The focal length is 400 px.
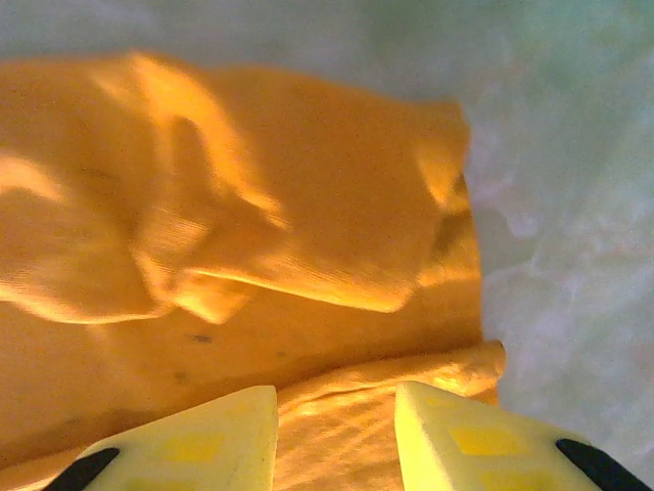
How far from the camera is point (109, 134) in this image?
0.11 metres

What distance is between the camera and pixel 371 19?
119 millimetres

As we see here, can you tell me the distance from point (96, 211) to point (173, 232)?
0.03 metres

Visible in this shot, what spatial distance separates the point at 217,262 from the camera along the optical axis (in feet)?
0.34

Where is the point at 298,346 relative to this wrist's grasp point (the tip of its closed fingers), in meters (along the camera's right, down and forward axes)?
(-0.012, -0.003, 0.040)

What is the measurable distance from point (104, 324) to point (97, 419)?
0.03m

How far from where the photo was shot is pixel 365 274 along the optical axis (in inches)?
4.17

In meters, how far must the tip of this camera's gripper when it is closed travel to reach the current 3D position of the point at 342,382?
0.04

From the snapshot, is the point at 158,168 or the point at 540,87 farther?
the point at 540,87

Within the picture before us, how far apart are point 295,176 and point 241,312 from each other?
0.05m

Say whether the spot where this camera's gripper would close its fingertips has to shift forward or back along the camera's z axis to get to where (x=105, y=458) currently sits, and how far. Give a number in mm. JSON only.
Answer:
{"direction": "back", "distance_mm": 32}

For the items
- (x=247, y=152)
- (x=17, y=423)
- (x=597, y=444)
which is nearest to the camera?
(x=247, y=152)

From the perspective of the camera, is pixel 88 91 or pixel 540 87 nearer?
pixel 88 91

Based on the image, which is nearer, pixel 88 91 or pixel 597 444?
pixel 88 91

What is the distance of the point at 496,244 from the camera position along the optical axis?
14.1 centimetres

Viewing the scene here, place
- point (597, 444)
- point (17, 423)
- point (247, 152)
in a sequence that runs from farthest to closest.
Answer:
point (597, 444), point (17, 423), point (247, 152)

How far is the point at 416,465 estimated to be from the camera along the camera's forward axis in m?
0.07

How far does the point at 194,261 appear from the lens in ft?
0.35

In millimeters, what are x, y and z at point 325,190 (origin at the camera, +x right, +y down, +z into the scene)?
(-1, -14, 103)

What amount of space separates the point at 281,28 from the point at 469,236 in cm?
8.8

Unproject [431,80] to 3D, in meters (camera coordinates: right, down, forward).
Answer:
(0.032, -0.053, 0.126)

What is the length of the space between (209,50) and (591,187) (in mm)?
138

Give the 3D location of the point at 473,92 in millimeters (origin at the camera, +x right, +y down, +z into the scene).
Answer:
(47, -50, 129)

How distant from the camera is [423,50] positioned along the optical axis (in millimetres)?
124

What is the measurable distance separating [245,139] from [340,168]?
2.5 cm

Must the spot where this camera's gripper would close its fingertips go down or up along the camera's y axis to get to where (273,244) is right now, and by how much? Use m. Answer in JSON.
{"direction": "up", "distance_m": 0.037}

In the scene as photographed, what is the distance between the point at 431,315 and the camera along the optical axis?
0.455 feet
